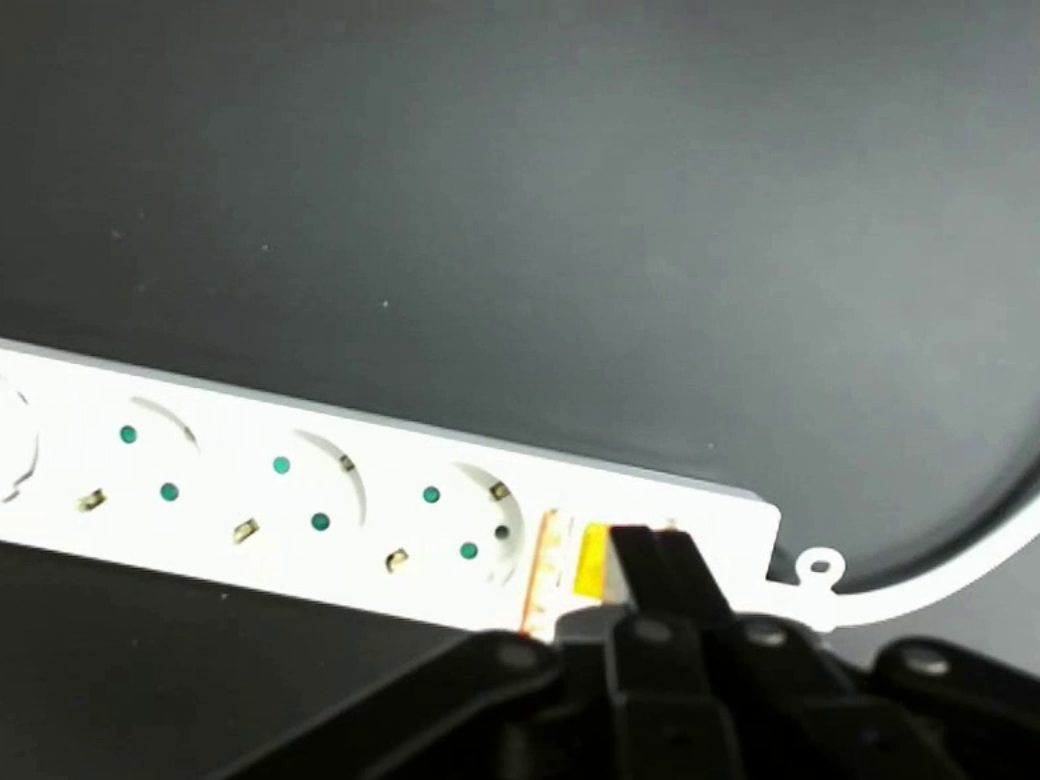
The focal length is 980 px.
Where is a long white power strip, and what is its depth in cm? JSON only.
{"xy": [210, 482], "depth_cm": 27.2}
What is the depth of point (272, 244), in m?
0.285
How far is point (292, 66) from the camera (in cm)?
27.9
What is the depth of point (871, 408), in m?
0.296
